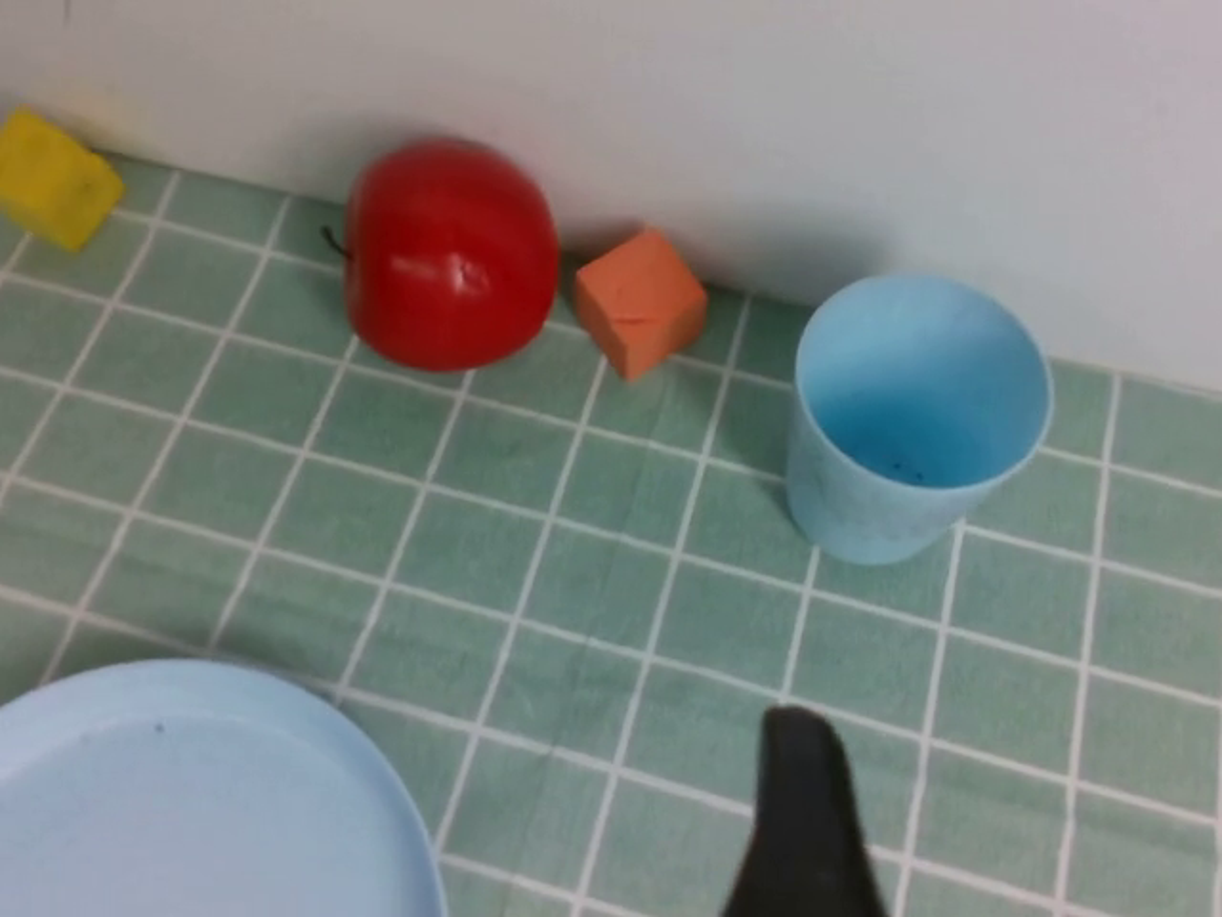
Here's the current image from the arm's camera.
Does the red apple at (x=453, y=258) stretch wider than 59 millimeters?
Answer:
Yes
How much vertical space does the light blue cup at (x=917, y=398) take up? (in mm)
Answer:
~111 millimeters
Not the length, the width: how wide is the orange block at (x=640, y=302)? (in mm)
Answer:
~48 millimeters
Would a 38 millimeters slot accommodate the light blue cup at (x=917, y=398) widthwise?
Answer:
No
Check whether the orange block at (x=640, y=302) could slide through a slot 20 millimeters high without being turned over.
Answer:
No
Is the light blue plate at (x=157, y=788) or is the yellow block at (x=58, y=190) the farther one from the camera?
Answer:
The yellow block
